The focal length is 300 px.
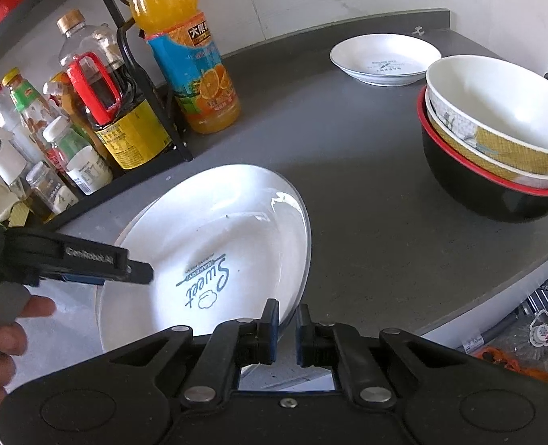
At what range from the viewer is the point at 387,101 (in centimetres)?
35.9

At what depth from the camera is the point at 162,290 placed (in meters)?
0.20

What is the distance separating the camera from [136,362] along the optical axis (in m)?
0.07

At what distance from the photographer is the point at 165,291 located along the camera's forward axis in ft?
0.66

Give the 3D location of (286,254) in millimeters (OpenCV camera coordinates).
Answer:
(8, 19, 180)

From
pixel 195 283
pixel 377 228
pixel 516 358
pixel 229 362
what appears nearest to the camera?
pixel 229 362

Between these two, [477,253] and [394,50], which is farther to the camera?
[394,50]

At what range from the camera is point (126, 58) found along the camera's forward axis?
26.3 centimetres

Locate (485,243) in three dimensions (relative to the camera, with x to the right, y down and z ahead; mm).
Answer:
(183, 17, 211)

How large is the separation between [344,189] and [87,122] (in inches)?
14.46

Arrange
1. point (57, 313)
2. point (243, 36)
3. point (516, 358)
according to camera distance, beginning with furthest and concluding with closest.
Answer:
point (516, 358) > point (243, 36) > point (57, 313)

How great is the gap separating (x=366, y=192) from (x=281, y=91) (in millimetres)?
252

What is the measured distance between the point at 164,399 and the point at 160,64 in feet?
1.26

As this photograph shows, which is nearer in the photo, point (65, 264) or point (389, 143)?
point (65, 264)

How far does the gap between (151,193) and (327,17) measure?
17.62 inches

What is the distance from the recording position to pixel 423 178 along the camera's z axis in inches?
10.60

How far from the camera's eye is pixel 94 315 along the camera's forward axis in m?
0.29

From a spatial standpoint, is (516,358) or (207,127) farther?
(516,358)

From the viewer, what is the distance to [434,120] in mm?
190

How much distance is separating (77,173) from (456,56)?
0.49 m

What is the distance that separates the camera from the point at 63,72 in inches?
12.30

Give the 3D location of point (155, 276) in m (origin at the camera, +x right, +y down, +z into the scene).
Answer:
(-0.089, 0.039, 0.208)

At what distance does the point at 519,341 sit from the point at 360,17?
886 millimetres
